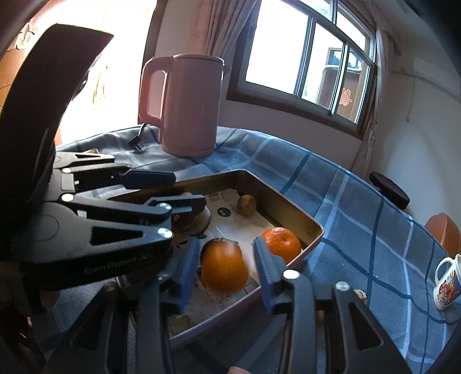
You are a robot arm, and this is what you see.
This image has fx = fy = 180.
Prompt: If the pink kettle were nudged slightly to the right from the camera's view, would the pink kettle and the orange at (x=282, y=243) end up further apart or closer together?
Response: closer together

Prompt: Which side of the orange at (x=282, y=243), left or right, should a spoon go if it must sit between the orange at (x=282, y=243) and the pink kettle in the picture?
Response: left

Prompt: Does the pink kettle fail to be nearer the camera than the orange at (x=282, y=243)?
Response: yes

Prompt: When painting this scene from back to front, would the orange at (x=282, y=243) be painted before the pink kettle?
Response: no

